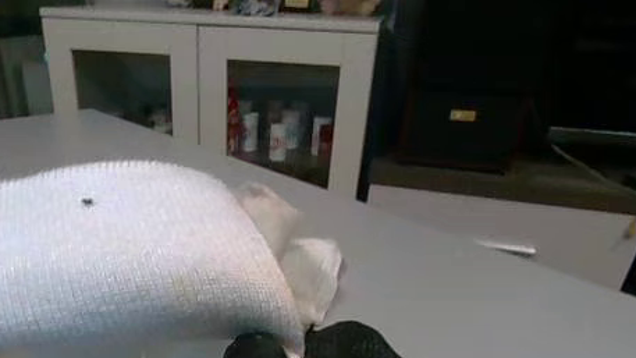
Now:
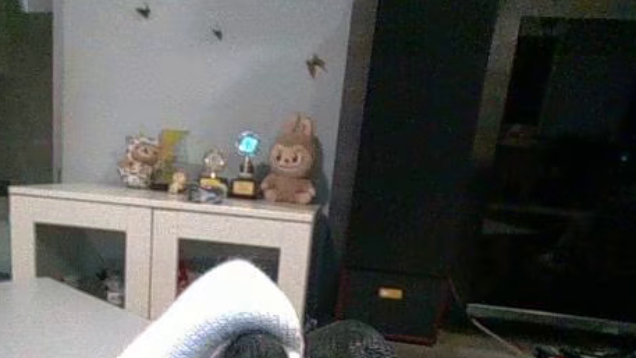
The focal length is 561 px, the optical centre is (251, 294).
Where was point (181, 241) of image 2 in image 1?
[230, 64]
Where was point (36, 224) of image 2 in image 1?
[73, 51]
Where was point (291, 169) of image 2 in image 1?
out of view
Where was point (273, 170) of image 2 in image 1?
out of view
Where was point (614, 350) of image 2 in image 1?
out of view
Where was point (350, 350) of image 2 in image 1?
on the gripper
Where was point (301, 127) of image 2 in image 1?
out of view
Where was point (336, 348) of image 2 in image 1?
on the gripper
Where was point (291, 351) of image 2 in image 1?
on the gripper
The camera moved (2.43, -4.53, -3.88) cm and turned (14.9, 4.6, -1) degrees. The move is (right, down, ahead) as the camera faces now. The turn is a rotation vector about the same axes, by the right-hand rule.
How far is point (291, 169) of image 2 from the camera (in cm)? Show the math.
In image 1: out of view, so can't triangulate
Estimated depth ≈ 142.7 cm
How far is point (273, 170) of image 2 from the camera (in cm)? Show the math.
In image 1: out of view, so can't triangulate
Estimated depth ≈ 145.1 cm
